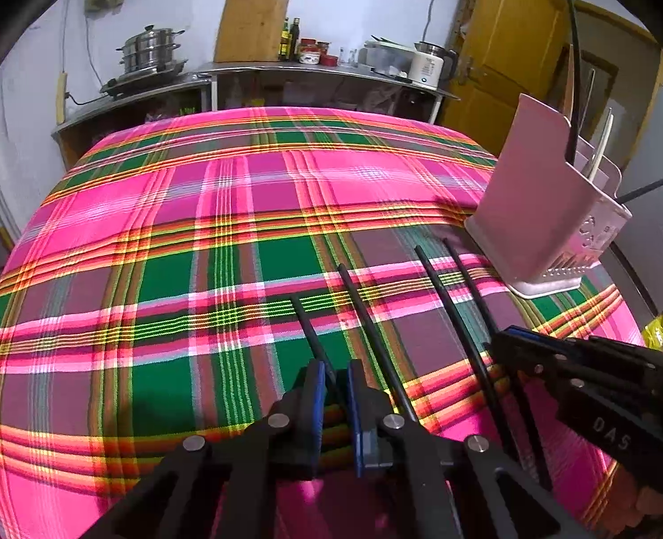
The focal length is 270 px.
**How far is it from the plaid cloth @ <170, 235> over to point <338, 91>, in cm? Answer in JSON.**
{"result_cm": 146}

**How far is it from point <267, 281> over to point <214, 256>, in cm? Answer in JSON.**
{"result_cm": 4}

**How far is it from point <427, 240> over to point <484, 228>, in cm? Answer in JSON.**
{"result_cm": 7}

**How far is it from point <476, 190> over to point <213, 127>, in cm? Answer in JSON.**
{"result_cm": 36}

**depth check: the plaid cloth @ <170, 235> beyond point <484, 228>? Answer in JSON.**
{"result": false}

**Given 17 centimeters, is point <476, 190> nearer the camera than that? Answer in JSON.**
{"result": false}

